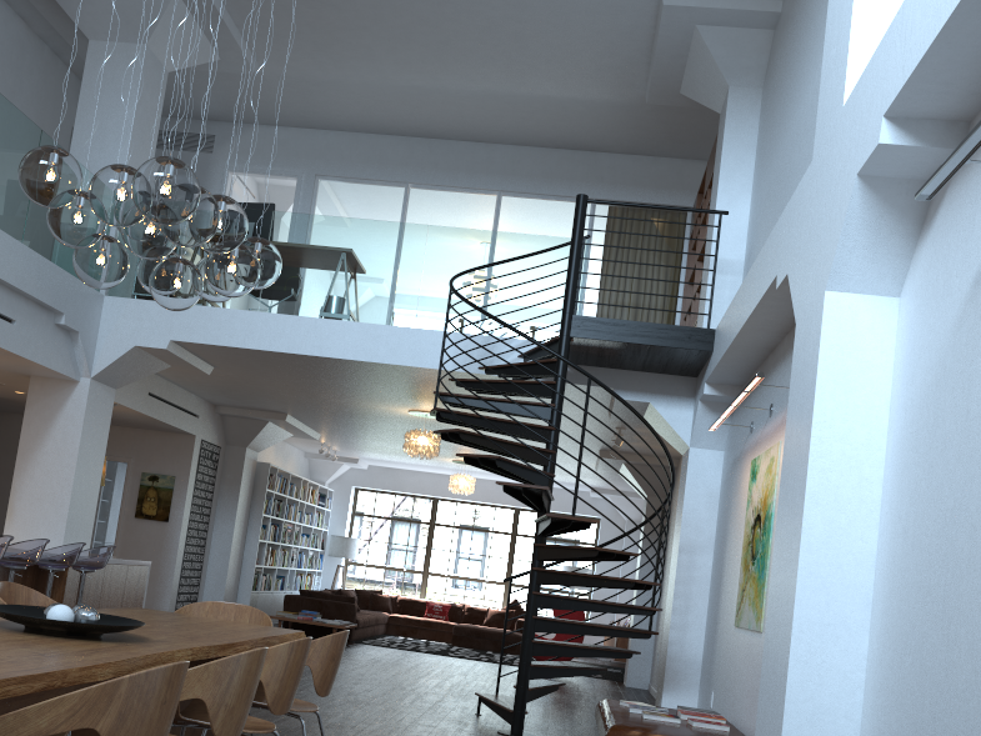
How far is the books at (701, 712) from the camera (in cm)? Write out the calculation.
Edges: (677, 714), (720, 714)
Physical size ≈ 28.9 cm
Size in pixels = 720 - 677 = 43 px
Focal length ≈ 1110 px
Distance from the camera = focal length × physical size / size in pixels = 1110 × 28.9 / 43 = 746.0 cm
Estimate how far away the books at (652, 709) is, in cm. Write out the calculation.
Edges: (629, 708), (669, 711)
Physical size ≈ 25.9 cm
Size in pixels = √((669 - 629)² + (711 - 708)²) = 40 px
Distance from the camera = focal length × physical size / size in pixels = 1110 × 25.9 / 40 = 718.7 cm
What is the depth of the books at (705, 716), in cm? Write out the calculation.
Edges: (677, 713), (726, 720)
Physical size ≈ 32.0 cm
Size in pixels = √((726 - 677)² + (720 - 713)²) = 49 px
Distance from the camera = focal length × physical size / size in pixels = 1110 × 32.0 / 49 = 724.9 cm
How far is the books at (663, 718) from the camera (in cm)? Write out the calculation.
Edges: (641, 714), (681, 722)
Physical size ≈ 24.6 cm
Size in pixels = √((681 - 641)² + (722 - 714)²) = 41 px
Distance from the camera = focal length × physical size / size in pixels = 1110 × 24.6 / 41 = 666.0 cm
